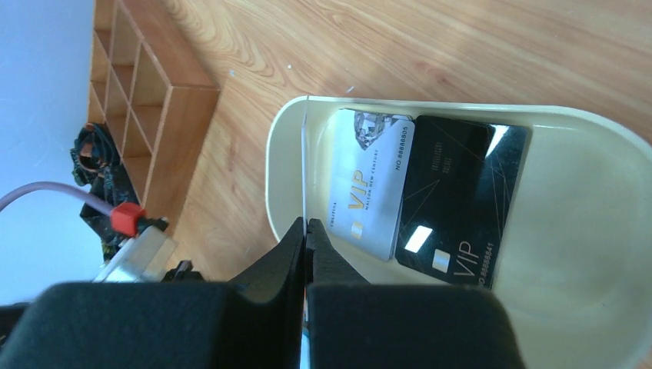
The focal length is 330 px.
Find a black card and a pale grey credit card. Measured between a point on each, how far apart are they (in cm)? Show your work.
Black card: at (467, 153), depth ≈ 16.3 cm
Pale grey credit card: at (374, 134), depth ≈ 19.9 cm
Difference in the image plane ≈ 4.3 cm
Depth difference = 19.9 - 16.3 = 3.6 cm
Distance = √(difference in the image plane² + depth difference²) = √(4.3² + 3.6²) = 5.6 cm
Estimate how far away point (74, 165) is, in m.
0.579
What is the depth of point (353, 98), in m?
0.201
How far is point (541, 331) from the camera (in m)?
0.147
